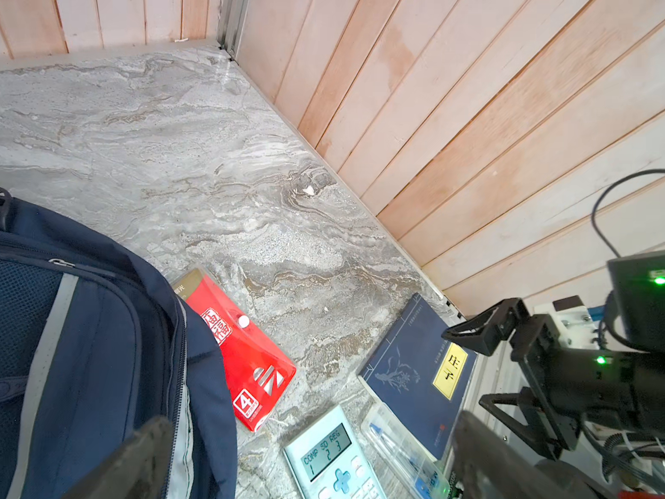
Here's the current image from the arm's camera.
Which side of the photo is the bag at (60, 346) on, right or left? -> left
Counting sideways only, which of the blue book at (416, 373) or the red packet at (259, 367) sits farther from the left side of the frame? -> the blue book
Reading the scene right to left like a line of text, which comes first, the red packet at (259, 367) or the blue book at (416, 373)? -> the blue book
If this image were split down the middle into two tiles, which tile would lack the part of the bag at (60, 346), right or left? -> right
